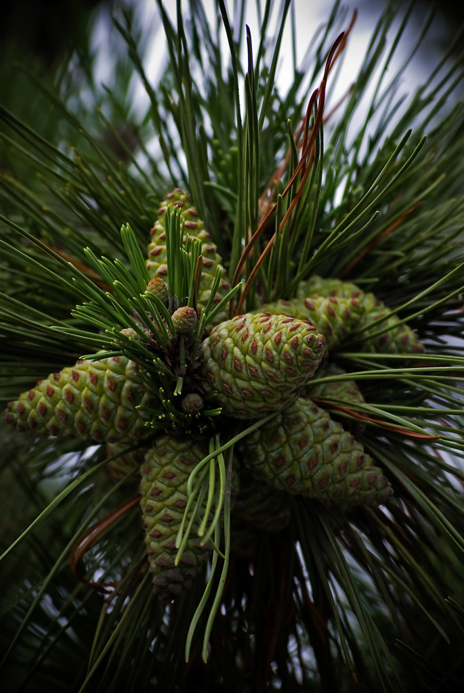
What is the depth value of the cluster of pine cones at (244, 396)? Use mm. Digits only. 445
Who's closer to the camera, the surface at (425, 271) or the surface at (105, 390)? surface at (105, 390)
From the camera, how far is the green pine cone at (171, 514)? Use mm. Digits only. 452
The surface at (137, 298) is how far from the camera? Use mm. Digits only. 431
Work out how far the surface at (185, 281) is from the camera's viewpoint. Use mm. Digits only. 449
